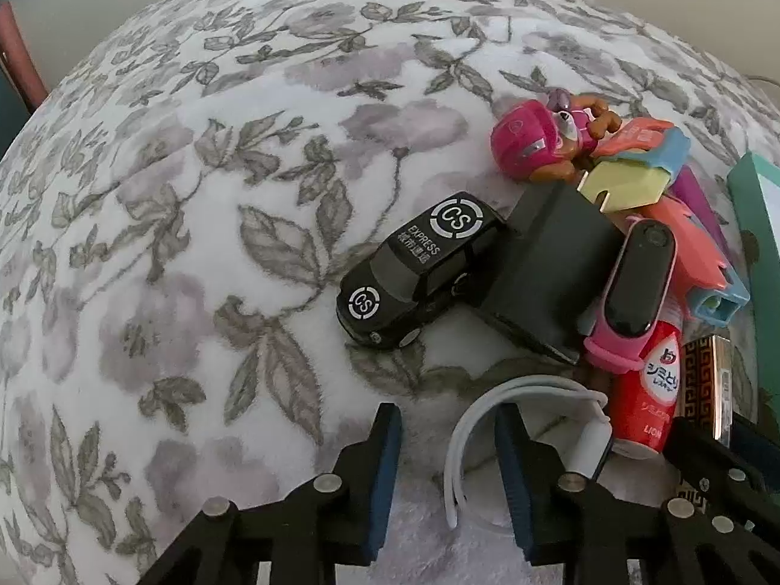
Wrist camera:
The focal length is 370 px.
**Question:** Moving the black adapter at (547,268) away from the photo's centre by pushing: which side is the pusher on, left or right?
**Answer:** Left.

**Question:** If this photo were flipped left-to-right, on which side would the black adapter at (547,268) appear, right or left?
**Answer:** Left.

